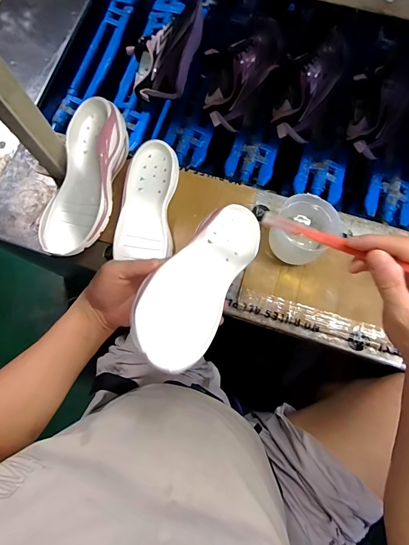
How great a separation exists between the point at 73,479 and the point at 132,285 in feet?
0.65

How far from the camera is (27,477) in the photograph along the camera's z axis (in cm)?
25.3

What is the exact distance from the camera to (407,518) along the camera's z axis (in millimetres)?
313

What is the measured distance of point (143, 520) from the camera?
0.25 meters

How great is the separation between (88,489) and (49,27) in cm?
121.3

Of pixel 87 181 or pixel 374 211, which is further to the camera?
pixel 374 211

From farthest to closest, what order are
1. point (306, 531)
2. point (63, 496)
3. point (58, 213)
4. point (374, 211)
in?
point (374, 211)
point (58, 213)
point (306, 531)
point (63, 496)

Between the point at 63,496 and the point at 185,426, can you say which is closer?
the point at 63,496

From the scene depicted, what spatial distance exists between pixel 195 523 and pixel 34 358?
0.26m

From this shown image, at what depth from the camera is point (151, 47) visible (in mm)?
635

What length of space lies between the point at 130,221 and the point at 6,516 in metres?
0.41

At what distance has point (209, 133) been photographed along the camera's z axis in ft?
2.13

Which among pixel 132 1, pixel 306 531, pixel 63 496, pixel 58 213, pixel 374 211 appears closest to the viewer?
pixel 63 496

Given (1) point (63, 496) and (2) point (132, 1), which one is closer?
(1) point (63, 496)

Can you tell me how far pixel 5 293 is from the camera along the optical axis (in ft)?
4.74

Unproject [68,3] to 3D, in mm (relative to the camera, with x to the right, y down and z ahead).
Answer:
(-404, -799, 934)

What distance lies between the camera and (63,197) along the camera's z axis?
53.5 cm

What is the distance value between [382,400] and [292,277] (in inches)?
9.04

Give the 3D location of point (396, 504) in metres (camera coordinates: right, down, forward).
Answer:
(0.199, 0.242, 0.327)

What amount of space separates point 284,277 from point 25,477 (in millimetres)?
428

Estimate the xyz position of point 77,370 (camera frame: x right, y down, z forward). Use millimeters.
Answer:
(-165, 128, 409)

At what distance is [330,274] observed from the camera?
20.84 inches

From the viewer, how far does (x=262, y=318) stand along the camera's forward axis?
526 mm
